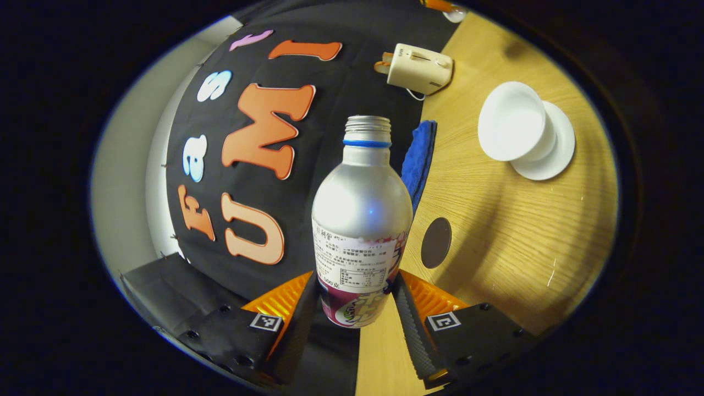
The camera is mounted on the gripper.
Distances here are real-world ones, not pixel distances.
As the crow flies, pixel x=381, y=135 to pixel x=399, y=273 is 0.114 metres.
Between pixel x=369, y=264 and pixel x=386, y=87, the one lying at greater depth is pixel x=386, y=87.
In this image, the depth of pixel x=381, y=135 is roughly 0.085 metres.
The picture puts pixel x=399, y=273 at a depth of 0.125 metres.
Judging by eye, pixel x=269, y=318 is 0.062 metres from the camera.
In camera coordinates, pixel x=230, y=235 has a depth of 0.547 metres.
